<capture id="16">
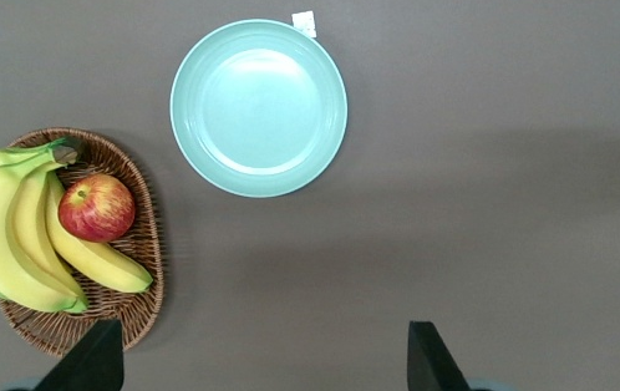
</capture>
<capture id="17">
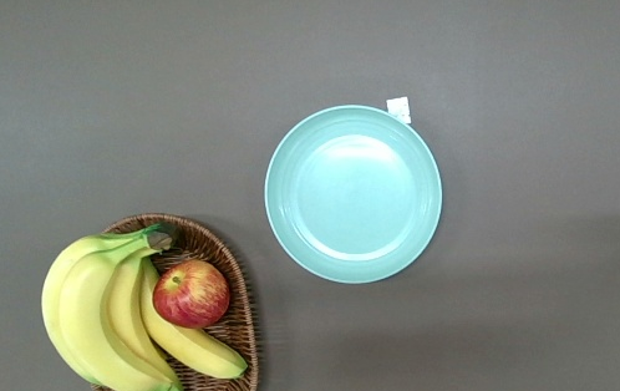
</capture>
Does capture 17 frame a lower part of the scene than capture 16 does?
no
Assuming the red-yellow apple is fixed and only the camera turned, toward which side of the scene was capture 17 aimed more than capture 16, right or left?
left
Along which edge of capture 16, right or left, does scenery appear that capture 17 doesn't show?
right
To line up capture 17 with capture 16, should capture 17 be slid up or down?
up
